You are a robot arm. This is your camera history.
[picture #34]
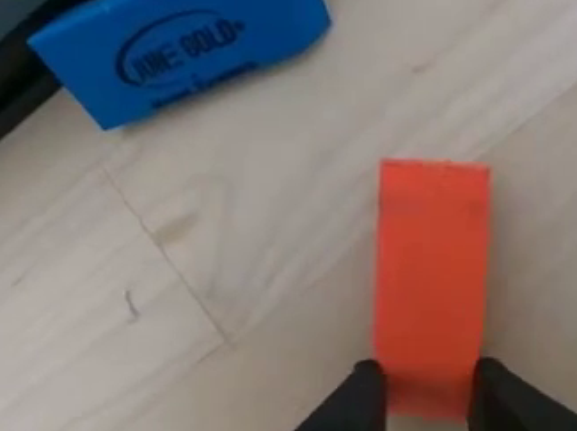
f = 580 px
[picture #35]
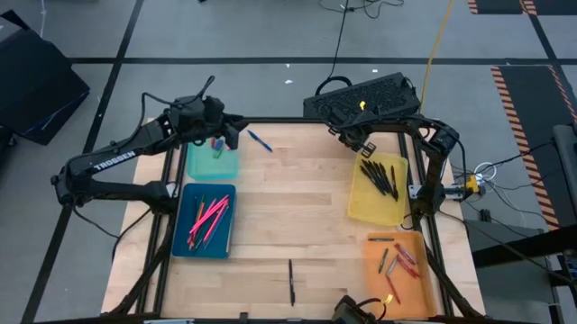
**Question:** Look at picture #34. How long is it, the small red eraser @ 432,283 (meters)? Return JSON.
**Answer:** {"result_m": 0.042}

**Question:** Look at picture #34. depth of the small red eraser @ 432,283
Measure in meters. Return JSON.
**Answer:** {"result_m": 0.092}

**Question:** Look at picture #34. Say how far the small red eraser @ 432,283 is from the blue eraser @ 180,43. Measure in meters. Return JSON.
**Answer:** {"result_m": 0.059}

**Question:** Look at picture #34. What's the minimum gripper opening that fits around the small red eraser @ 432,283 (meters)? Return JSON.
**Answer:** {"result_m": 0.018}

